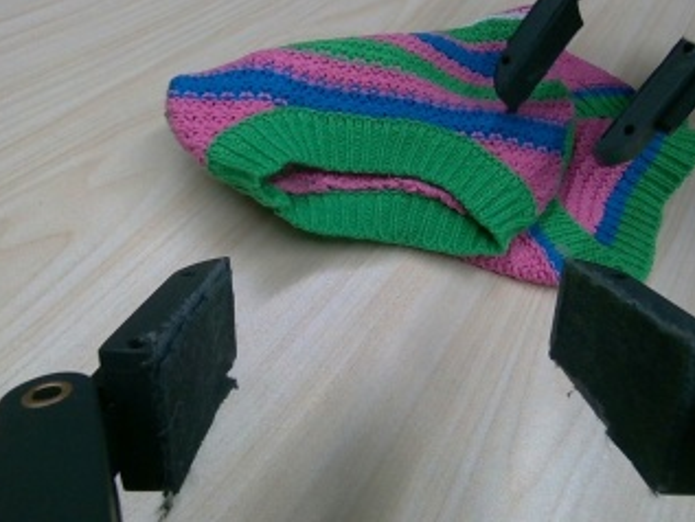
A grasp on the sock at [358, 130] requires a jaw opening of about 0.083 m.
